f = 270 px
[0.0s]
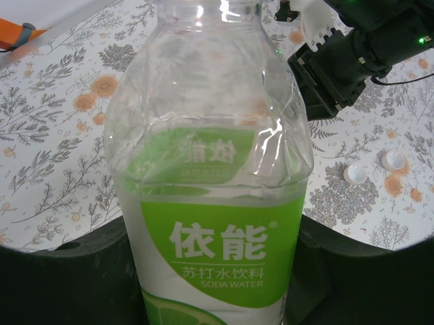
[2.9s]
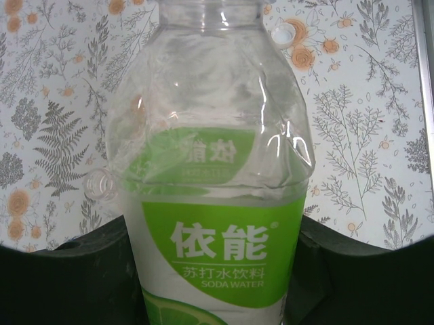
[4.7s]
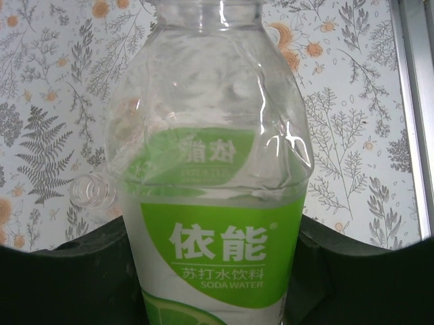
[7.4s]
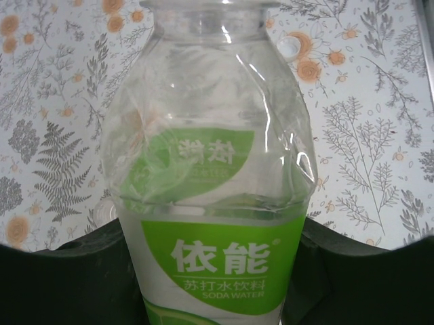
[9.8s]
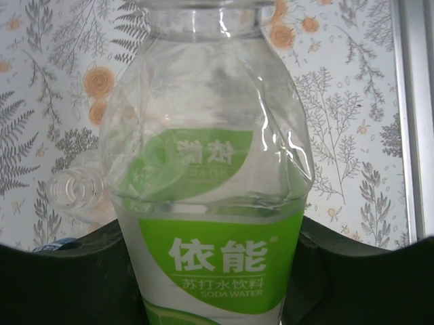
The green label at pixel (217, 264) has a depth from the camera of 3 inches.
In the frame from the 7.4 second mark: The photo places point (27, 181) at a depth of 16 inches.
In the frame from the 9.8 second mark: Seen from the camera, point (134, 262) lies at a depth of 3 inches.
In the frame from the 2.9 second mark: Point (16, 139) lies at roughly 17 inches from the camera.
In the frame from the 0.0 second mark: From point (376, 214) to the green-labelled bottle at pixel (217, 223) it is 16 inches.
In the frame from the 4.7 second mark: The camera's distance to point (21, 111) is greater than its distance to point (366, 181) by 4 inches.
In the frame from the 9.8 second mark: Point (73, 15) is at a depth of 14 inches.
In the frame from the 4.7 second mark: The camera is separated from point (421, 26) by 13 inches.
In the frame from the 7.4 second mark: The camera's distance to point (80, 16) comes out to 17 inches.
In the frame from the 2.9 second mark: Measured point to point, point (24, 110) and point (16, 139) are 2 inches apart.
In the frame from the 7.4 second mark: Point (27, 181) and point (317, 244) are 18 inches apart.
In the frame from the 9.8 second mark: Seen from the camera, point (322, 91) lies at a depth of 13 inches.
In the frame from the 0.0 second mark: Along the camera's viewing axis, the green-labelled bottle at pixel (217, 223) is 3 inches out.
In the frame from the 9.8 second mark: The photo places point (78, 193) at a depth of 7 inches.
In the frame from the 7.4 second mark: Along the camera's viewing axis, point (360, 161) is 13 inches out.
